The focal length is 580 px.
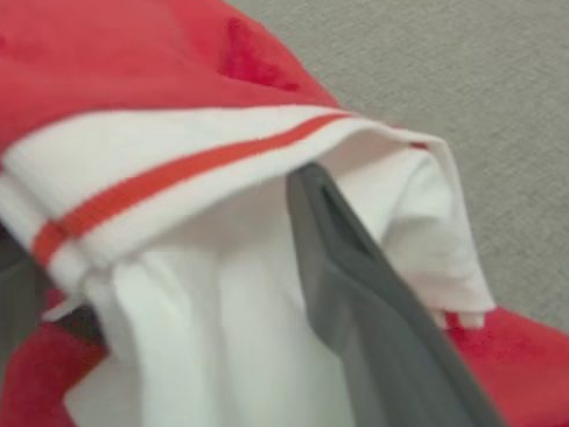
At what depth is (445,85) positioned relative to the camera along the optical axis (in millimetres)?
289

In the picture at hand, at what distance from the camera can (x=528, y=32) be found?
1.099 feet

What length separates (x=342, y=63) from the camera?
29.5 cm

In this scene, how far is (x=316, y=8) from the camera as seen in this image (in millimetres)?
341

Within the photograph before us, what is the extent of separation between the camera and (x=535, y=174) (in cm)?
25.3

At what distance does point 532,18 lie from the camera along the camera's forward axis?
34.8 cm

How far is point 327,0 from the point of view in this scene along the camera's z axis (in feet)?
1.145

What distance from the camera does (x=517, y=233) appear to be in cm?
23.1
